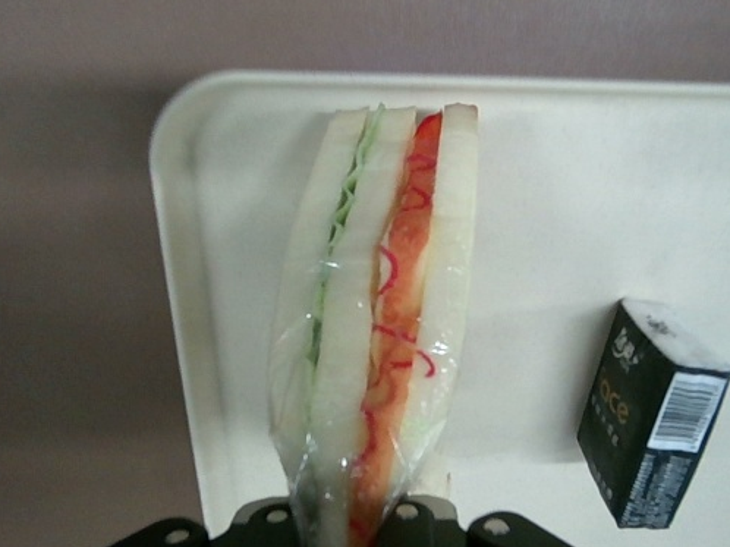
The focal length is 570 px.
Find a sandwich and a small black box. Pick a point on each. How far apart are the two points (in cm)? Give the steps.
Sandwich: at (380, 351), depth ≈ 12.9 cm
Small black box: at (654, 412), depth ≈ 20.1 cm
Difference across the image ≈ 9.7 cm
Depth difference = 20.1 − 12.9 = 7.2 cm
Distance = √(difference across the image² + depth difference²) = √(9.7² + 7.2²) = 12.1 cm
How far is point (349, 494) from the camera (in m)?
0.114
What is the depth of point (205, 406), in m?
0.246
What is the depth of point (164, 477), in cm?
26.2
